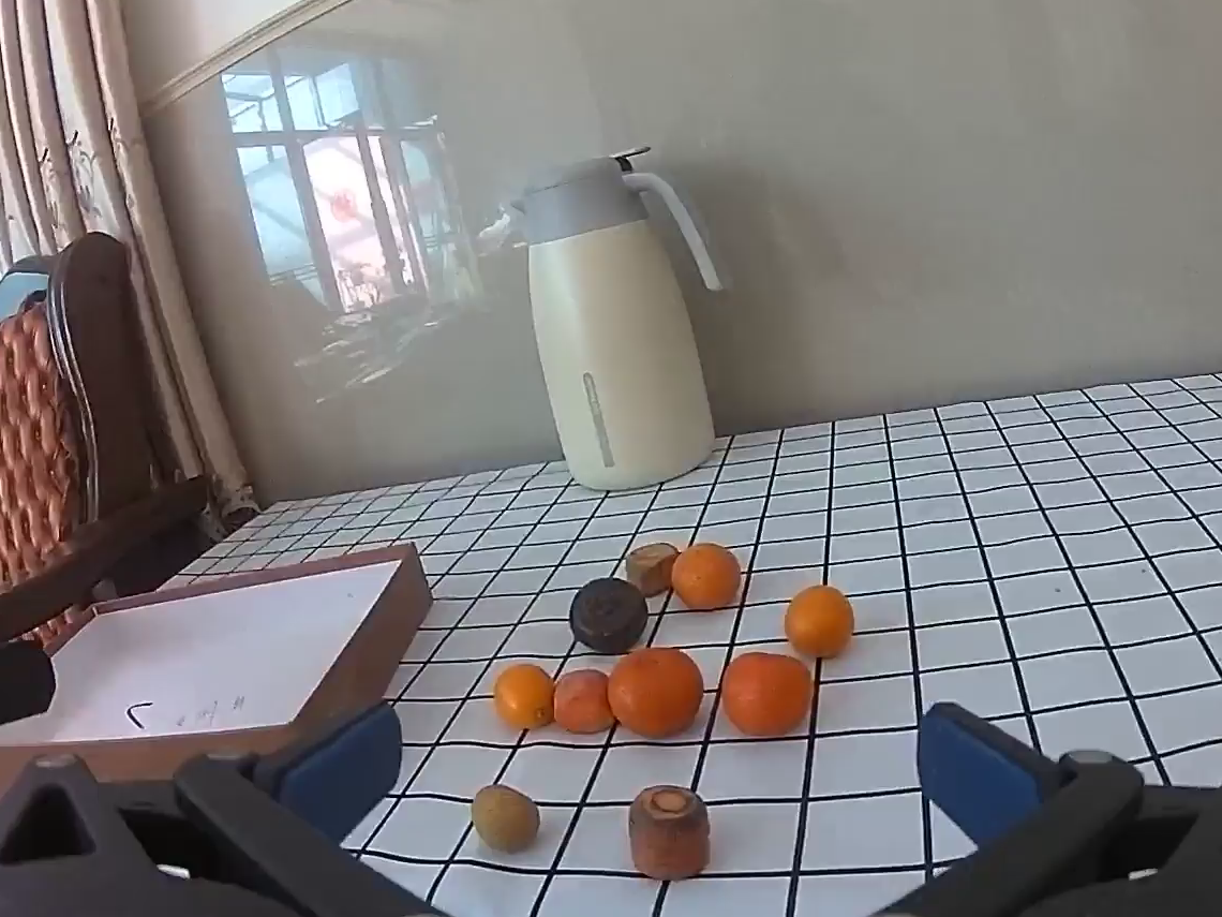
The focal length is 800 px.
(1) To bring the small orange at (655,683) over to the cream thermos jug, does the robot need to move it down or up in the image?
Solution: up
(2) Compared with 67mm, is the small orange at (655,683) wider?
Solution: no
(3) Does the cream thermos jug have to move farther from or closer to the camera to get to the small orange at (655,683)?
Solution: closer
